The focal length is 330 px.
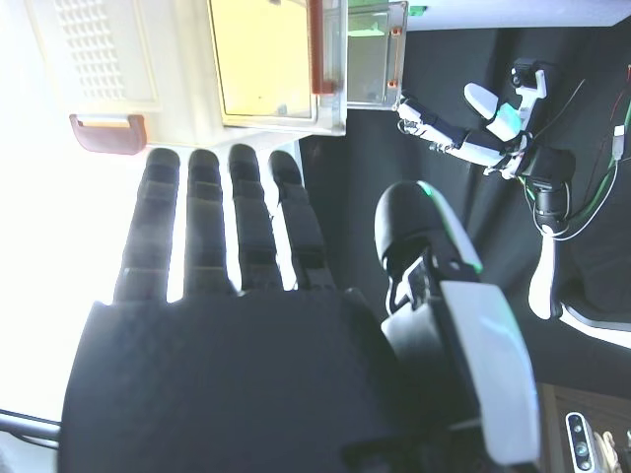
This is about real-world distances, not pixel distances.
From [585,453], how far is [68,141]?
593 millimetres

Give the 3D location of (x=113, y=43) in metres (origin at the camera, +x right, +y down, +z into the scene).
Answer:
(-0.145, -0.149, 0.218)

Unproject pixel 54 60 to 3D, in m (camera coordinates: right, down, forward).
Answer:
(-0.198, -0.146, 0.230)

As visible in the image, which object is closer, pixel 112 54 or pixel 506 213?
pixel 112 54

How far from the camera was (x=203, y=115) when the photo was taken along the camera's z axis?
237 mm

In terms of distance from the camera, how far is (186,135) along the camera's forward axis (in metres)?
0.24

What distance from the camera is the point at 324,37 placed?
201mm

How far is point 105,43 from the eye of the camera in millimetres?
219

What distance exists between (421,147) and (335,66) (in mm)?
823

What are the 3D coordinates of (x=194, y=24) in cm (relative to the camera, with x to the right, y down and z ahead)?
(-8.7, -15.8, 21.4)

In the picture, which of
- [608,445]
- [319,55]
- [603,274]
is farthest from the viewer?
[603,274]

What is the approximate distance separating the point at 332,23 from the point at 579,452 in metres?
0.48

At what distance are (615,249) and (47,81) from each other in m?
1.14

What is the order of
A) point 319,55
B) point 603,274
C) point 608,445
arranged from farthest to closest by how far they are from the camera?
point 603,274 > point 608,445 > point 319,55

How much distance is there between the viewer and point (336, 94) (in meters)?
0.21

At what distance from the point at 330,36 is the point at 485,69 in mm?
811

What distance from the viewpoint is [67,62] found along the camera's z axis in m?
0.23

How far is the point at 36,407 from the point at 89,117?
309 mm

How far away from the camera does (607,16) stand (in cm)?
44.1

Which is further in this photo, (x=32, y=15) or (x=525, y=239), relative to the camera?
(x=525, y=239)

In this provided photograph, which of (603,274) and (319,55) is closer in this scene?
(319,55)

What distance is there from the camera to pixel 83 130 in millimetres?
252

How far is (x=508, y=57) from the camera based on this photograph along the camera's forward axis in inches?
31.54
